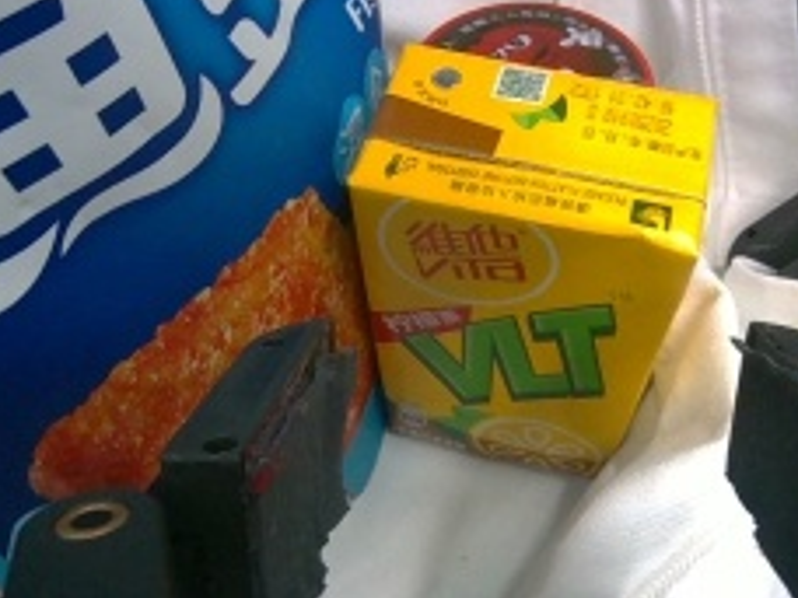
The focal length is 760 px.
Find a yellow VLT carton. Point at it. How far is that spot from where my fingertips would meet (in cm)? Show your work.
Where the fingertips would meet: at (538, 397), depth ≈ 11.2 cm
Yellow VLT carton: at (533, 169), depth ≈ 13.6 cm
Ahead = object depth − fingertip depth = 13.6 − 11.2 = 2.4 cm
Right of the fingertips ≈ 0.1 cm
Down from the fingertips ≈ -3.9 cm
Total distance = √(ahead² + right² + down²) = √(2.4² + 0.1² + (-3.9)²) = 4.6 cm
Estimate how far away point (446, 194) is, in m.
0.13
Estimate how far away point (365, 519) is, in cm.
21.2
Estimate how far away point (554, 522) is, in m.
0.21
